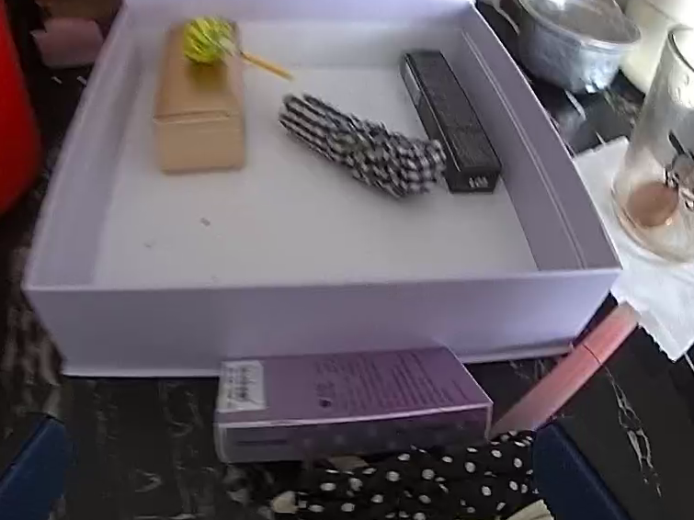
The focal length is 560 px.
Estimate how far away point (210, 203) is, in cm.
28.0
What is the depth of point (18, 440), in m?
0.091
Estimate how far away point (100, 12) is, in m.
0.345
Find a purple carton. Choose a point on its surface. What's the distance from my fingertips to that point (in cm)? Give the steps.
Where the fingertips would meet: pixel (295, 400), depth ≈ 13.1 cm
Purple carton: pixel (323, 404), depth ≈ 18.1 cm
Forward = object depth - fingertip depth = 18.1 - 13.1 = 5.0 cm
Right of the fingertips ≈ 0.9 cm
Down from the fingertips ≈ 1.5 cm
Total distance = √(forward² + right² + down²) = √(5.0² + 0.9² + 1.5²) = 5.3 cm
